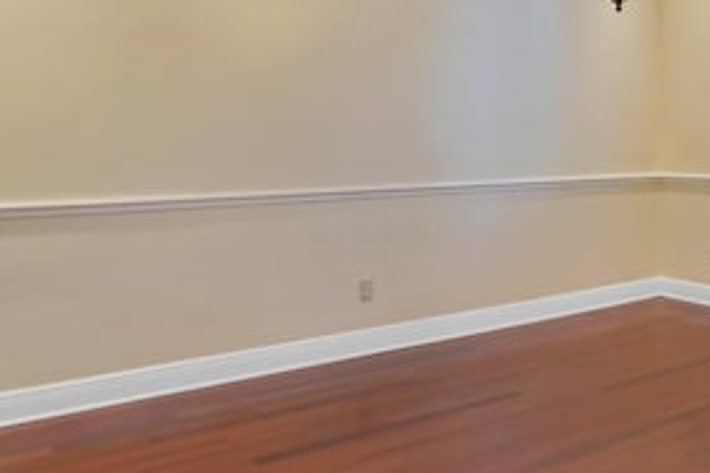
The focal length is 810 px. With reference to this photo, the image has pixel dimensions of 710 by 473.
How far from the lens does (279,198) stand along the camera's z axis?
14.4 ft

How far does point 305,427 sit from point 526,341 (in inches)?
63.4

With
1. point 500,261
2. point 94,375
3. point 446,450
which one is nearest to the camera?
point 446,450

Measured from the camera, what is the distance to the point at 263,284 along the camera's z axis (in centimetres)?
442

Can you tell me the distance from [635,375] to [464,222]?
1416 mm

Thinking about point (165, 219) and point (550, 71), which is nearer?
point (165, 219)

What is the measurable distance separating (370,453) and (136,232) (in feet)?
5.08

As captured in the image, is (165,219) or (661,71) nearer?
(165,219)

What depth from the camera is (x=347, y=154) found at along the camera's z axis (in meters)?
4.54

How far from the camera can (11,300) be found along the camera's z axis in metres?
3.91

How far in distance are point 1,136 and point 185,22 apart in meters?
0.92

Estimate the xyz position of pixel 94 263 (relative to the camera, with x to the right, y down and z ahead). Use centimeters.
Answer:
(-112, 10, 404)

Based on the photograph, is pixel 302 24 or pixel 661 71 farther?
pixel 661 71

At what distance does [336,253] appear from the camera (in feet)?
15.1

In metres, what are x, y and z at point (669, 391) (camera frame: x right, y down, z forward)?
(1.52, 0.75, 3.81)

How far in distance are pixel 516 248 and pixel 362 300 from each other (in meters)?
1.10

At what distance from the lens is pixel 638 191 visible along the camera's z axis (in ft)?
18.5

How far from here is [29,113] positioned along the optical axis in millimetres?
3812

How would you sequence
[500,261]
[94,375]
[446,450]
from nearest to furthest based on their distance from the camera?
1. [446,450]
2. [94,375]
3. [500,261]

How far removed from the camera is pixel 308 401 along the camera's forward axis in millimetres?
4012

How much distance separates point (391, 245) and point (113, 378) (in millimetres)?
1518

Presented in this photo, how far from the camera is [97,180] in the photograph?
398 centimetres

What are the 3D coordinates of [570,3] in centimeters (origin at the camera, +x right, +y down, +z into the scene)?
(143, -155, 514)
